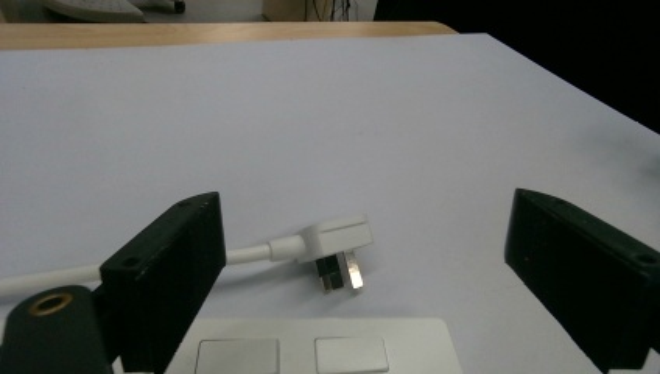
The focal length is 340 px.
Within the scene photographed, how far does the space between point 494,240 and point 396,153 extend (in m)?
0.100

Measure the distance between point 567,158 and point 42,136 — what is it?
444 mm

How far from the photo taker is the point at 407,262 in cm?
20.5

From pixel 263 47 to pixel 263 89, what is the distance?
0.289 ft

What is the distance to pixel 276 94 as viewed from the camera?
304 millimetres

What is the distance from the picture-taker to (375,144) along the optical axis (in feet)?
0.935

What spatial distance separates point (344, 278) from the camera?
6.92 inches

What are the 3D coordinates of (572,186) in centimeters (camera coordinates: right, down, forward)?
(22.2, -0.1, 30.8)

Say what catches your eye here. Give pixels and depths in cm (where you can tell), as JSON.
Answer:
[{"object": "white cord", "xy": [242, 254]}, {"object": "white plug", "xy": [338, 243], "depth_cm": 16.3}]

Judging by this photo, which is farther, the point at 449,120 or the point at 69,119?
the point at 449,120

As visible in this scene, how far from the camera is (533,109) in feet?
1.346

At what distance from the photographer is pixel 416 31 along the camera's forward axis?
0.561 m

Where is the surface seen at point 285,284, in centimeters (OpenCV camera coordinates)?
(-2.3, 5.1, 17.8)

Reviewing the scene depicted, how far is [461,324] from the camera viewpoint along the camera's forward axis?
18.4 centimetres

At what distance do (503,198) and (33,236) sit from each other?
1.004ft

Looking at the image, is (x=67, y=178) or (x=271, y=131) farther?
(x=271, y=131)

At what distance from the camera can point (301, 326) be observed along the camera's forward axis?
13.9 cm

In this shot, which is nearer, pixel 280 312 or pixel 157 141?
pixel 280 312
